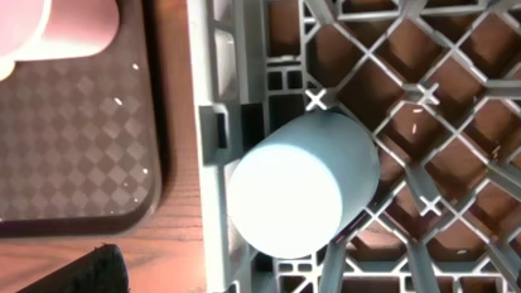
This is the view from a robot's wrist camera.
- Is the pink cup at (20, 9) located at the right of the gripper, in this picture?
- Nope.
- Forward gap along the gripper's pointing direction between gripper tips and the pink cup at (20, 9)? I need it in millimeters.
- ~203 mm.
